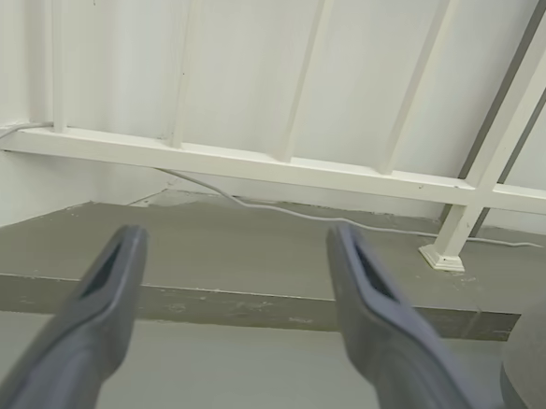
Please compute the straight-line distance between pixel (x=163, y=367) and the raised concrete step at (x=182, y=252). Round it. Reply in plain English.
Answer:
Around 0.22m, point to point.
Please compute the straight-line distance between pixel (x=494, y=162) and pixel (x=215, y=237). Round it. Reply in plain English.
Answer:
Around 0.54m, point to point.
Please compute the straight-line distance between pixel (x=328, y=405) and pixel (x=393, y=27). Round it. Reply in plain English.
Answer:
Around 0.75m, point to point.
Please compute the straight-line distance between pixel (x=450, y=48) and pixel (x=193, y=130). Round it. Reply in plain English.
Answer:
Around 0.57m, point to point.
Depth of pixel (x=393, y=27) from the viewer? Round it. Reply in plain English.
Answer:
Roughly 0.98m from the viewpoint.
